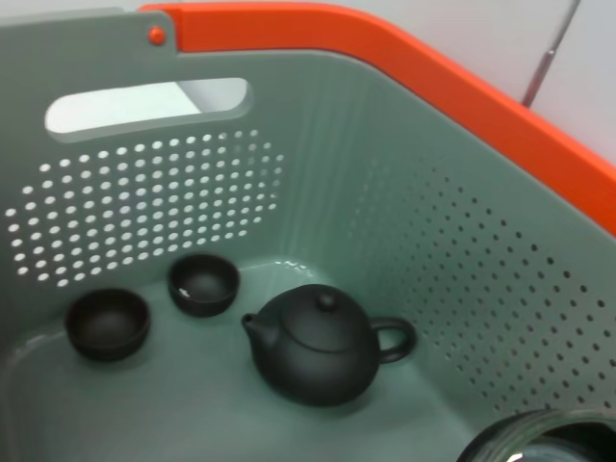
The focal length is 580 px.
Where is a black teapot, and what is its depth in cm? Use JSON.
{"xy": [318, 351], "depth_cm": 34.2}
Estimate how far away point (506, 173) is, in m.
0.303
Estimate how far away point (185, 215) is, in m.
0.375
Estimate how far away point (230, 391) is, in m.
0.362
